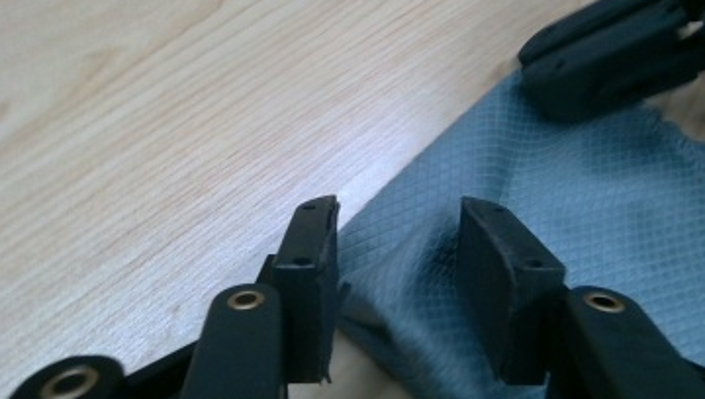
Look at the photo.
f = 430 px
[request] Estimate depth: the cloth seen at (588, 210). Answer in a sentence.
[reply] I'd estimate 108 millimeters.
[request] Give me the depth of the spot at pixel (425, 372). Answer in a sentence.
[reply] Its depth is about 83 millimeters.
[request] Assess if the spot at pixel (326, 87) is at a larger distance from the camera than the spot at pixel (586, 32). Reply YES or NO.
[reply] YES
[request] What's the distance from my viewpoint to the spot at pixel (375, 368)? Tell me briefly.
[reply] About 103 millimeters from the camera.
